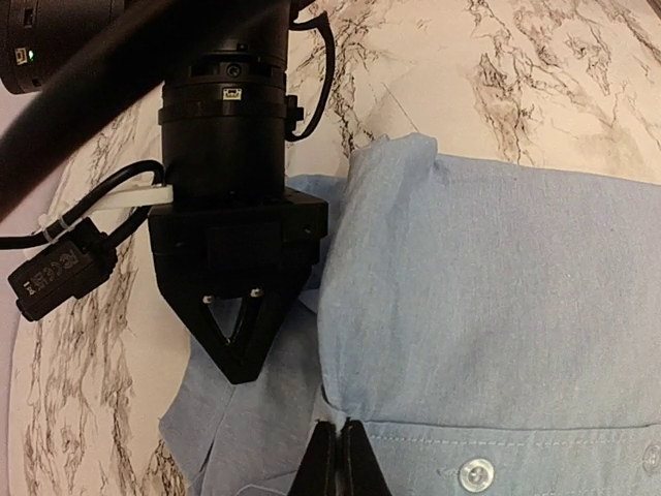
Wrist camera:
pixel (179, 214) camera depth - 4.2in
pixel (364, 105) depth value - 9.3in
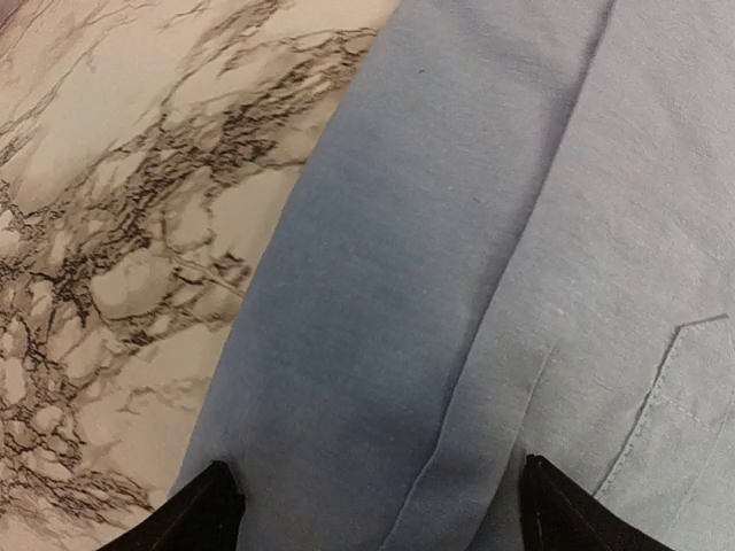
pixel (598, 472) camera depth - 3.6in
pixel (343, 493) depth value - 3.9in
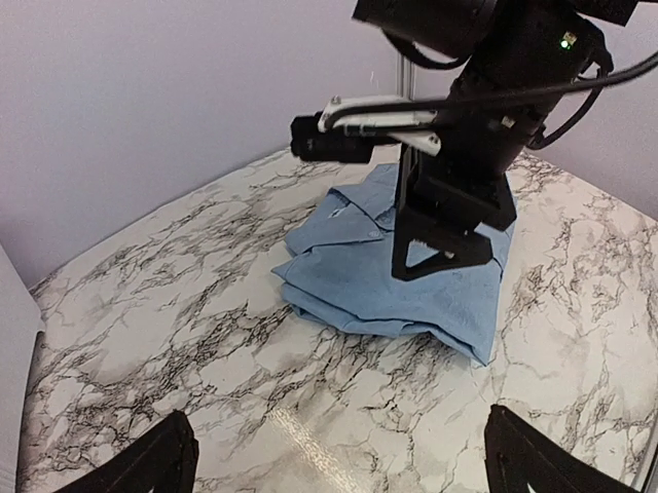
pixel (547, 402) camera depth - 10.3in
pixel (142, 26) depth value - 14.2in
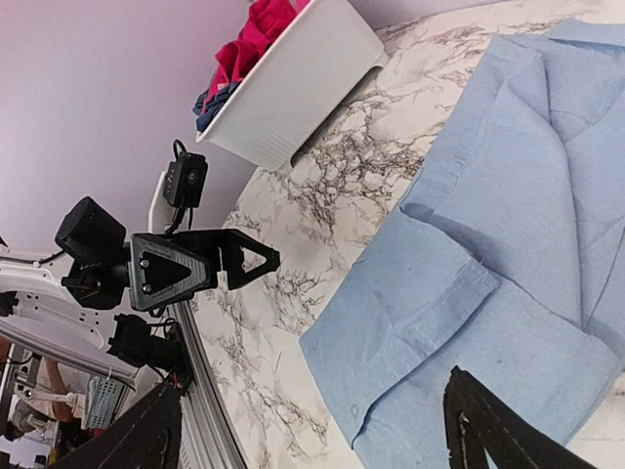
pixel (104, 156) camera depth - 25.2in
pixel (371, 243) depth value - 13.6in
